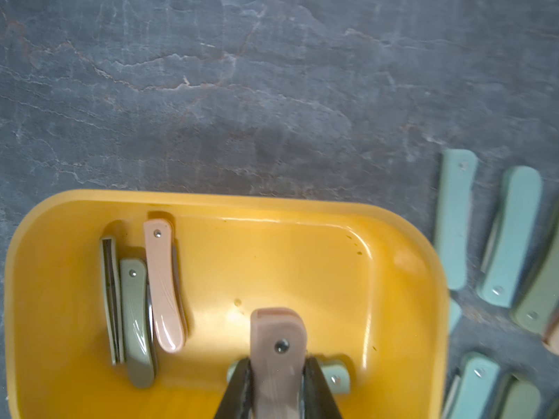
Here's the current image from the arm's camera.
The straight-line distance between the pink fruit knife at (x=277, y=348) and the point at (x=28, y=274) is 16.0 cm.
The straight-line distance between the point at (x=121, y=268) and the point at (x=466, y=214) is 26.8 cm.
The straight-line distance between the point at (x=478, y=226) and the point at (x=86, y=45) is 34.1 cm.
